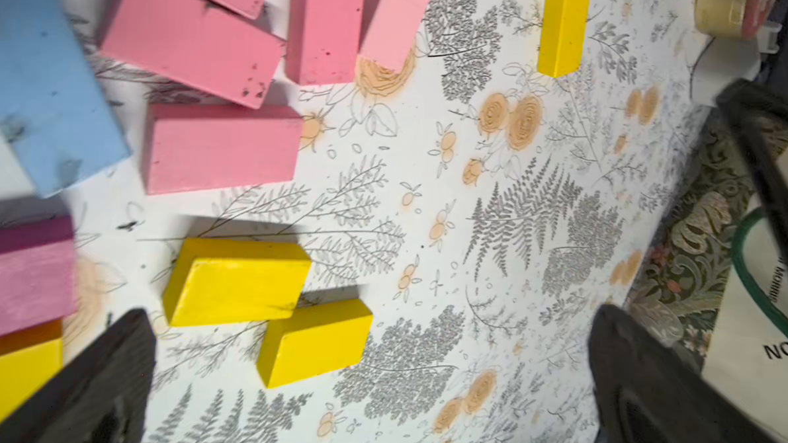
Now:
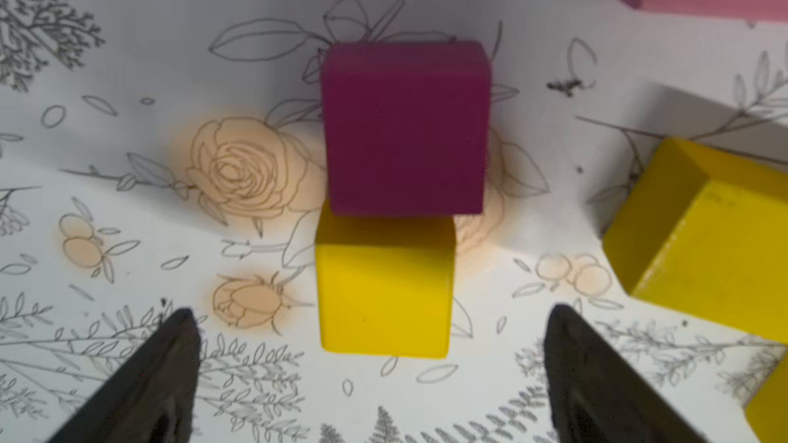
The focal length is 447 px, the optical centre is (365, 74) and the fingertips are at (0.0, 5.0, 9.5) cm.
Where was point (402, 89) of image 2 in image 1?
[18, 255]
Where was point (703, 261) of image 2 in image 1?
[202, 296]
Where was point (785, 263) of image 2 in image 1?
[236, 284]
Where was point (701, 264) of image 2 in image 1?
[201, 298]
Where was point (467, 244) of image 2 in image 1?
[74, 332]
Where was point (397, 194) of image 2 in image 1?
[17, 316]
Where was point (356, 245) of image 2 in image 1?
out of view
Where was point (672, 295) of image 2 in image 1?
[192, 318]
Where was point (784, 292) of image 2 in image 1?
[240, 297]
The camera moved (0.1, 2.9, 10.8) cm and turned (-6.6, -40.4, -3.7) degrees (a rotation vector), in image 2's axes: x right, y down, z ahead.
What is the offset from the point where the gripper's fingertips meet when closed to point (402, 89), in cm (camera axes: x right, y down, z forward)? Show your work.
Match in image 1: (18, 255)
Lens distortion: small, but non-square pixels can throw off triangulation
Depth by eye ≈ 7.8 cm
Right of the camera = (x - centre x) * depth / focal length = (402 - 365) * 7.8 / 447 = 0.6 cm
Down from the camera = (y - centre y) * depth / focal length = (89 - 74) * 7.8 / 447 = 0.3 cm
From the fingertips = (right, down, depth) - fingertips = (0.6, 0.3, 7.8) - (0.0, 5.0, 9.5) = (0.6, -4.7, -1.7) cm
Would closing now pinch that exact spot? no
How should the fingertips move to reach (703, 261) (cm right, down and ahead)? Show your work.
Match in image 1: (202, 296)
Lens distortion: small
With the camera's turn undone = (202, 296) rotated by (6.6, 40.4, 3.7) degrees = (519, 232)
Shift in x = 519 - 703 = -184 px
Pixels from centre = 519 - 365 = 154 px
Depth = (focal length * move right - pixels from centre * move ahead) / shift = (447 * 0.1 - 154 * 10.8) / (-184) = (44.7 - 1663.2) / (-184) = -1618.5 / (-184) = 8.8 cm
Right of the camera ≈ 6.7 cm
Down from the camera ≈ 3.5 cm
From the fingertips = (right, down, depth) - fingertips = (6.7, 3.5, 8.8) - (0.0, 5.0, 9.5) = (6.7, -1.5, -0.7) cm
Would closing now pinch that exact spot? no
